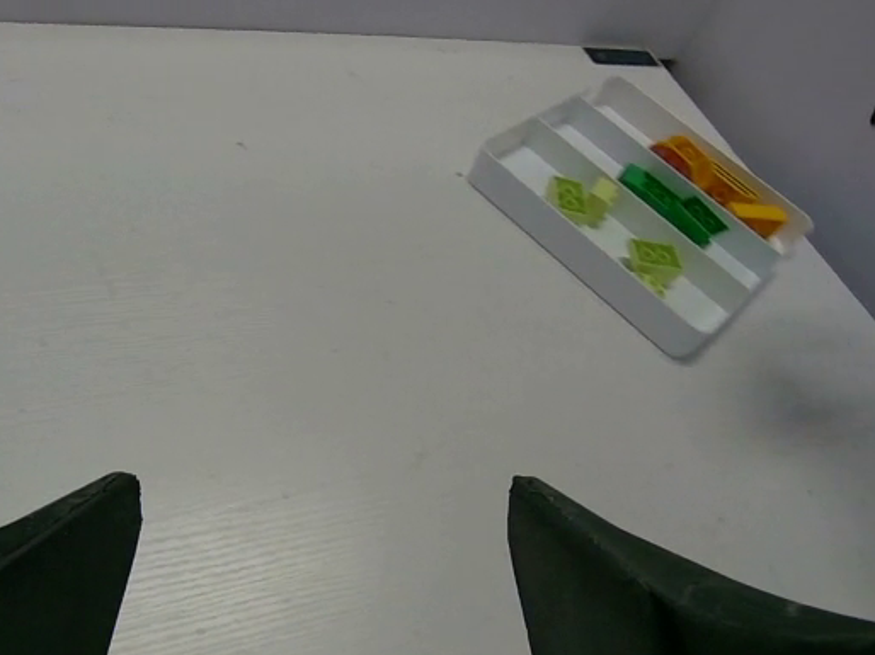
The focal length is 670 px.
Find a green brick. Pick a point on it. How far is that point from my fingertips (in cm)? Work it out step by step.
Where the fingertips would meet: pixel (320, 490), depth ≈ 14.9 cm
Green brick: pixel (639, 179), depth ≈ 64.4 cm
Ahead = object depth - fingertip depth = 64.4 - 14.9 = 49.5 cm
Right of the fingertips ≈ 29.1 cm
Down from the fingertips ≈ -24.5 cm
Straight-line distance = sqrt(ahead^2 + right^2 + down^2) = sqrt(49.5^2 + 29.1^2 + (-24.5)^2) = 62.4 cm
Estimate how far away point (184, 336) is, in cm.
47.0
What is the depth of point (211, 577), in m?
0.392
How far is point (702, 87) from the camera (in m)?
0.871
